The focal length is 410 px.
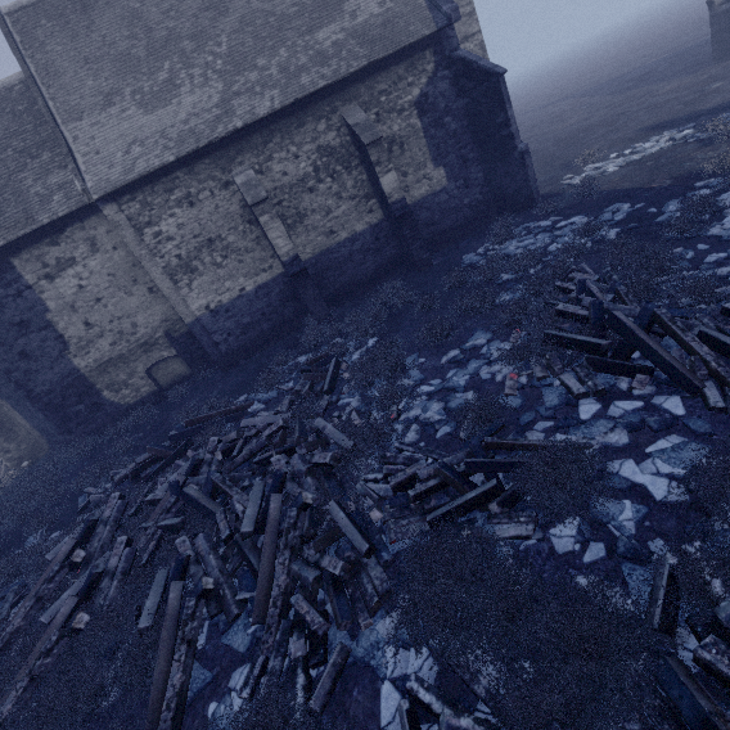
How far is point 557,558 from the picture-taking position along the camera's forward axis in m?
4.73

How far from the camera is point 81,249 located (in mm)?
14078

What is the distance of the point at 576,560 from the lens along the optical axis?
461cm

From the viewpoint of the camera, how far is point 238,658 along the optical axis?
565 cm

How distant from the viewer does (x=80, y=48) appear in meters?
13.7

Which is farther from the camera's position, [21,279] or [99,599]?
[21,279]

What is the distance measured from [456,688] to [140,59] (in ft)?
60.0

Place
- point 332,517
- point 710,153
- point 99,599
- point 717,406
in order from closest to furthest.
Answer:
point 717,406, point 332,517, point 99,599, point 710,153

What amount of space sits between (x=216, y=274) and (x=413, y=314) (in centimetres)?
732

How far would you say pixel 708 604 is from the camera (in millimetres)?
3669

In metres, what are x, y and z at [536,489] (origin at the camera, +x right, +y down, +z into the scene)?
(2.20, 1.58, 5.20)

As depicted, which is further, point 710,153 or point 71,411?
point 71,411

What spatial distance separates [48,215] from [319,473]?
1250 centimetres

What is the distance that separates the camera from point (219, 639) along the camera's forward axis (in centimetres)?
605

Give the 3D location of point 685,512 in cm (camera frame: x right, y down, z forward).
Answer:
(358, 164, 447)

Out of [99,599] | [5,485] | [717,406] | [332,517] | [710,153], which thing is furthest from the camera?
[5,485]

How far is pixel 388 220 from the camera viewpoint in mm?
15579

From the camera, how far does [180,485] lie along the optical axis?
9.04m

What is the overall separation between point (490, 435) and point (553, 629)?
3081mm

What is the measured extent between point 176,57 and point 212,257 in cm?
655

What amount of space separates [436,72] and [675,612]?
651 inches

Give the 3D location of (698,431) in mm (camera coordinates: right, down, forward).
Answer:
(4288, 847, 5116)
